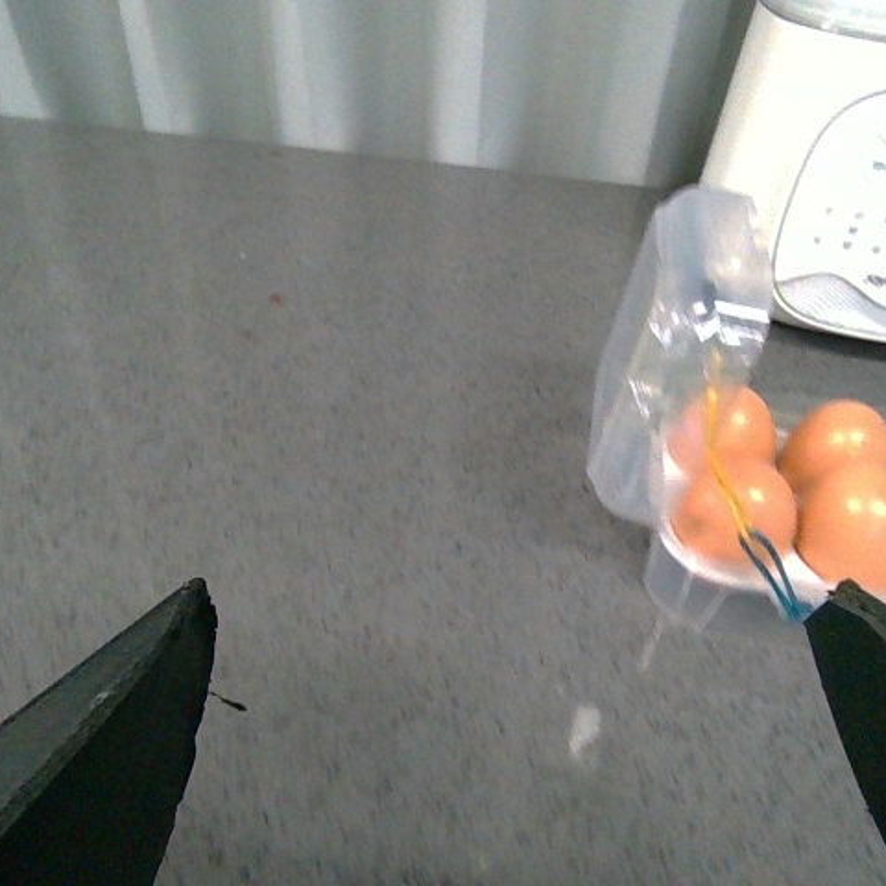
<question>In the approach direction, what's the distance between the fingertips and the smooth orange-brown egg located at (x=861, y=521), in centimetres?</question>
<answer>The smooth orange-brown egg located at (x=861, y=521): 12.4cm.</answer>
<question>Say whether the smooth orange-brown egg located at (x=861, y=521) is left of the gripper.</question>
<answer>No.</answer>
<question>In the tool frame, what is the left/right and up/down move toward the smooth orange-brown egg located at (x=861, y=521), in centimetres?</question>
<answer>Go 13.1cm right and 7.3cm down.</answer>
